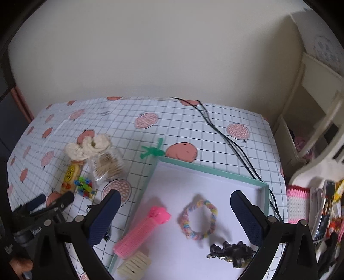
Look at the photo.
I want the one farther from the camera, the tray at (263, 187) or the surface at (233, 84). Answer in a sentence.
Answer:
The surface at (233, 84) is farther.
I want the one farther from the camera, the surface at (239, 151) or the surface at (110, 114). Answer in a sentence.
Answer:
The surface at (110, 114) is farther.
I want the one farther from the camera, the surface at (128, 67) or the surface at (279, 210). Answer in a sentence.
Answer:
The surface at (128, 67) is farther.
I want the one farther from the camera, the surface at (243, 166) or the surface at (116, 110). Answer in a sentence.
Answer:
The surface at (116, 110) is farther.
